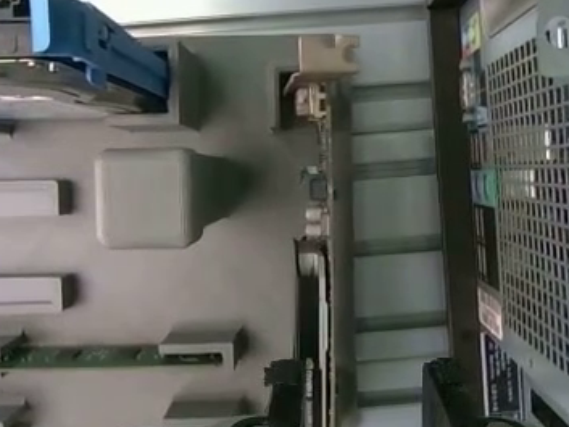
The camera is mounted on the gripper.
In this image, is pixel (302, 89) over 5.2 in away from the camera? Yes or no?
yes
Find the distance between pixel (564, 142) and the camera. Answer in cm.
18.4 cm
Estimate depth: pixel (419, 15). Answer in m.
0.317 m
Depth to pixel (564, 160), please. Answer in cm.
18.4 cm
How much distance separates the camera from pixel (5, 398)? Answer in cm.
33.7 cm
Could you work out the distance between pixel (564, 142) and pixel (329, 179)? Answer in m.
0.091 m
